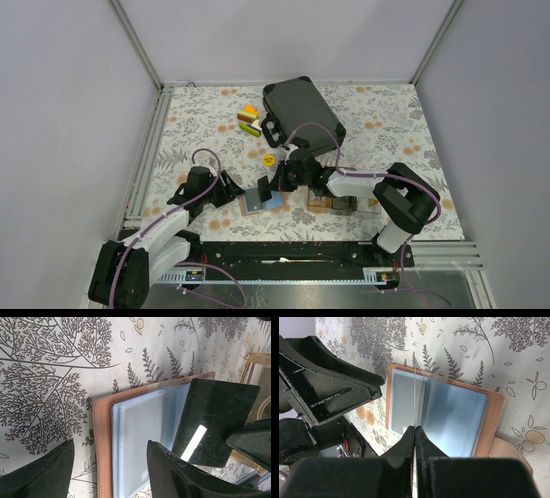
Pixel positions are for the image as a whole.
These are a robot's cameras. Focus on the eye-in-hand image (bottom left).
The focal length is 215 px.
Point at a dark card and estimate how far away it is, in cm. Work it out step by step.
Location: (213, 420)
Edge pixels: (182, 413), (237, 428)
Span in pixels = √((237 - 182)² + (428 - 413)²) = 57 px
Real span ≈ 5.0 cm
Depth = focal length · real span / span in pixels = 215 · 5.0 / 57 = 18.9 cm
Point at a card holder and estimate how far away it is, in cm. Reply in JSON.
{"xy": [104, 446], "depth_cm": 16.4}
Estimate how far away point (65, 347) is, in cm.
12.9
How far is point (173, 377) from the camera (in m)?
0.21
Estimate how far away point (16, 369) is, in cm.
11.5
